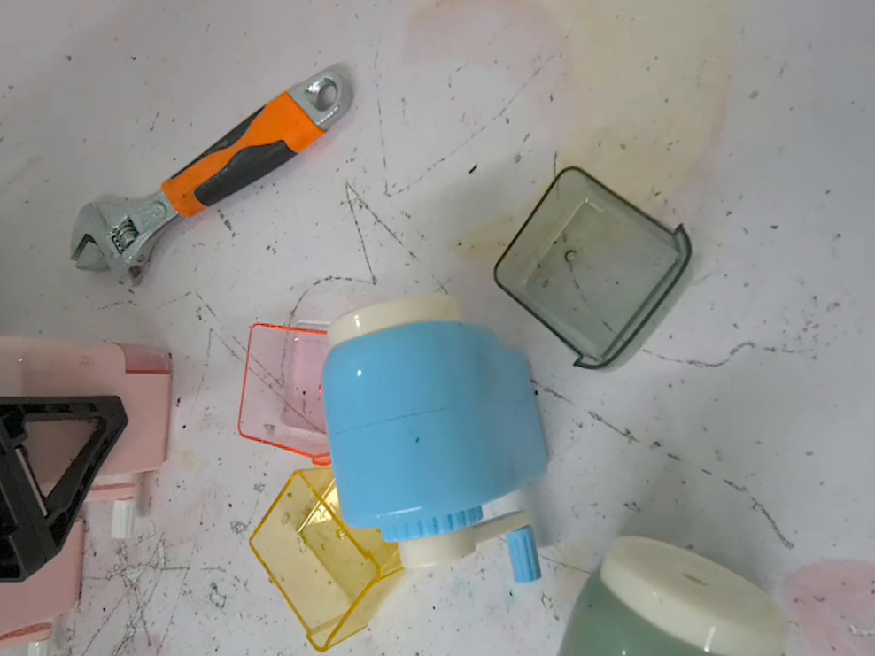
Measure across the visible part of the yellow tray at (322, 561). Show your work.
Physical span ~ 7.4 cm
Edges: (273, 502), (373, 617)
Span in the image = sqrt((373 - 273)**2 + (617 - 502)**2) = 152 px
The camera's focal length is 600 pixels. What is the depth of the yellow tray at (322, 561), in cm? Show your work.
Distance = focal length * physical span / span in the image = 600 * 7.4 / 152 = 29.2 cm
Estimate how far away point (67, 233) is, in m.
0.38
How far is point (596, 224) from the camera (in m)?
0.24
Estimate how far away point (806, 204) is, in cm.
21.1
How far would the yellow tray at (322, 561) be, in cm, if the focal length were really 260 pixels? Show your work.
Distance = focal length * physical span / span in the image = 260 * 7.4 / 152 = 12.7 cm
